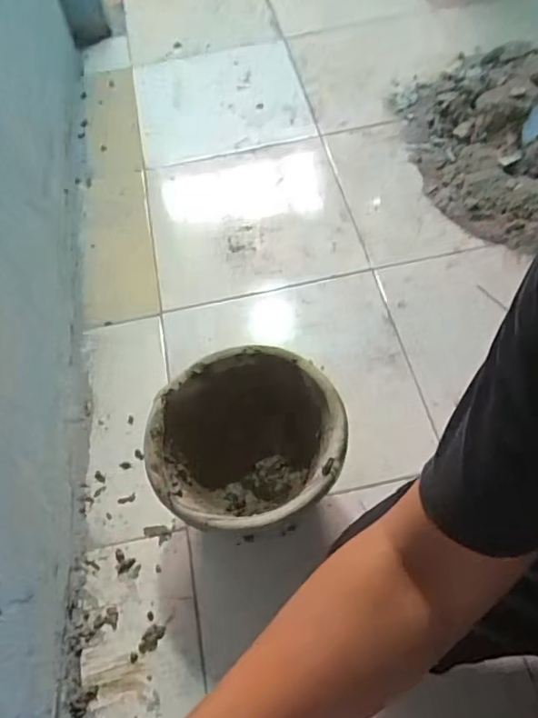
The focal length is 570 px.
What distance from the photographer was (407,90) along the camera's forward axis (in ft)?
4.490

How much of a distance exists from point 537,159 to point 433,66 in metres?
0.427

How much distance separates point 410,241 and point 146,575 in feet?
2.479

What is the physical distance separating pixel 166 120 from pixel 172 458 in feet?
3.121

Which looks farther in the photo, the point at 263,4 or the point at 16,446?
the point at 263,4

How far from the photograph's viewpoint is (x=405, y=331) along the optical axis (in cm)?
100.4

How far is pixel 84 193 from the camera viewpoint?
4.089 ft

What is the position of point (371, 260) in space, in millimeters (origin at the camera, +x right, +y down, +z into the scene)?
(193, -187, 1085)

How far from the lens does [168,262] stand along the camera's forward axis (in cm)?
109.9

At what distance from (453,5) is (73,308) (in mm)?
1335

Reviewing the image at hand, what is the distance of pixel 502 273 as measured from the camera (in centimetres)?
102.1

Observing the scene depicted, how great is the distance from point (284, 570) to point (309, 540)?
55mm

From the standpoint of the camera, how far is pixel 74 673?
749mm

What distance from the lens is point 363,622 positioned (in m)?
0.377

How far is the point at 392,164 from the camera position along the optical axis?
3.998 ft

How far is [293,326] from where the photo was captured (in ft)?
3.423

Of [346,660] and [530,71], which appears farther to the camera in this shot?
[530,71]

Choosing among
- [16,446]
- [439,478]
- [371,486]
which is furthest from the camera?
[371,486]

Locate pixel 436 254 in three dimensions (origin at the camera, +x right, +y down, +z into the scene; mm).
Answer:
(316, -196, 1082)

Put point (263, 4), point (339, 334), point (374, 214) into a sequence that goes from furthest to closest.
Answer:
point (263, 4)
point (374, 214)
point (339, 334)

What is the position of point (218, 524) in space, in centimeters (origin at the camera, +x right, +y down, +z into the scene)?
(-6.0, 19.7, 68.2)

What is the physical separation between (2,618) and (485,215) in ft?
3.321

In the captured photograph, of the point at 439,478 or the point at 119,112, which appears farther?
the point at 119,112
